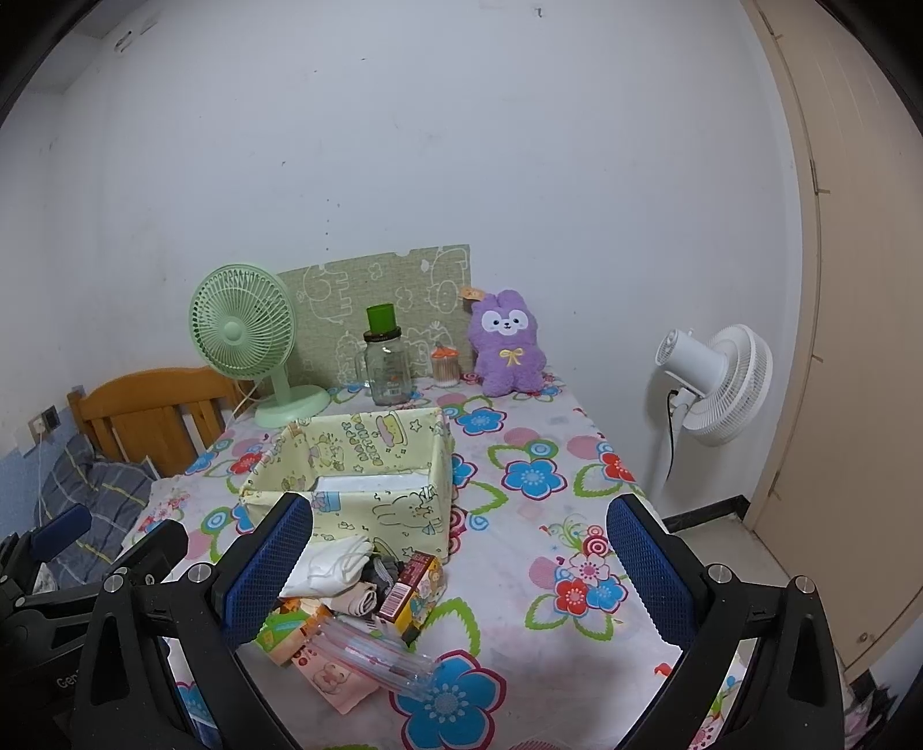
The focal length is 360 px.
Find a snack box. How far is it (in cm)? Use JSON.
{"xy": [416, 588], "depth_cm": 23.8}
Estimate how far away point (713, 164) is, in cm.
59.3
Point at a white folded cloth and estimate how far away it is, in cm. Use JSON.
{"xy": [325, 562], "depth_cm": 25.2}
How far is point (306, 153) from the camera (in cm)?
58.0
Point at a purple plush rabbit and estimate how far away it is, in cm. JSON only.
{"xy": [508, 346], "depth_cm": 64.7}
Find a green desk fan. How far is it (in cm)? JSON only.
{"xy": [248, 341], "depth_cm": 51.8}
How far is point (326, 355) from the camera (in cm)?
76.9
